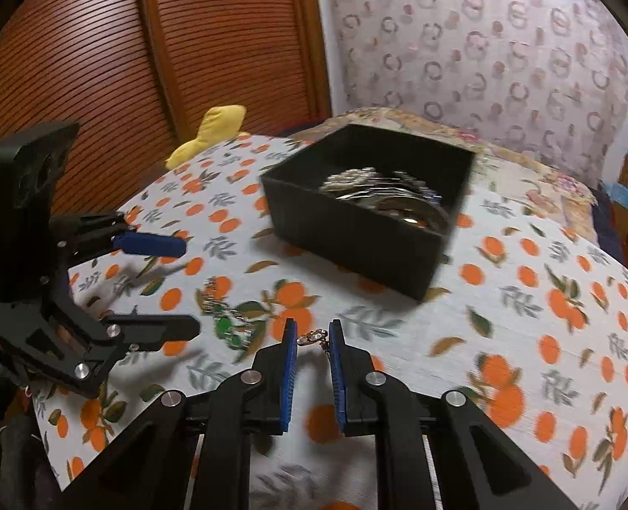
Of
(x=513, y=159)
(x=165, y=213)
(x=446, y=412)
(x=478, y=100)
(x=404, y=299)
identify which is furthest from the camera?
(x=478, y=100)

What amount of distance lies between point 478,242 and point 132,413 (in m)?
0.287

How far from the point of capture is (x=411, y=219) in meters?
0.191

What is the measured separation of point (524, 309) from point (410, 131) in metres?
1.163

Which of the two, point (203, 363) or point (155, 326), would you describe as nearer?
point (155, 326)

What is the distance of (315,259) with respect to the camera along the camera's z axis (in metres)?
0.191

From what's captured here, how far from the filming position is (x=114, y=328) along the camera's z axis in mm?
94

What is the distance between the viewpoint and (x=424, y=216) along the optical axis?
18.7cm

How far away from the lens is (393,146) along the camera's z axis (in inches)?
8.66

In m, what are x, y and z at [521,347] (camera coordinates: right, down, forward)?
(0.131, 0.057, 0.117)

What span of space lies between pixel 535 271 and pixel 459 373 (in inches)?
4.59

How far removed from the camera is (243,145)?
38.7 cm

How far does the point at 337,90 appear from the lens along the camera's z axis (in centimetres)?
191.9

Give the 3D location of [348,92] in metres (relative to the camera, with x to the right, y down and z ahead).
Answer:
(0.300, -1.417, 1.924)

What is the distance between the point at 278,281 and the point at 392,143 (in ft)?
0.528

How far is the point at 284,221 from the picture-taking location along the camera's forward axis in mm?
188

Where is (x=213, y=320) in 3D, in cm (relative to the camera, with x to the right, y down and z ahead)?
(-6.8, 4.4, 16.3)

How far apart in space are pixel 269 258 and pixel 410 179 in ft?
0.470

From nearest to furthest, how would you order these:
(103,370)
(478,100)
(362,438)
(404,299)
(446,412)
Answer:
(446,412)
(103,370)
(362,438)
(404,299)
(478,100)

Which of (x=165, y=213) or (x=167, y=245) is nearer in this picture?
(x=167, y=245)

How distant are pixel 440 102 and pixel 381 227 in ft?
6.577

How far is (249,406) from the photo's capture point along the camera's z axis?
0.068 m

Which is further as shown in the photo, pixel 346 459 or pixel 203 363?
pixel 203 363
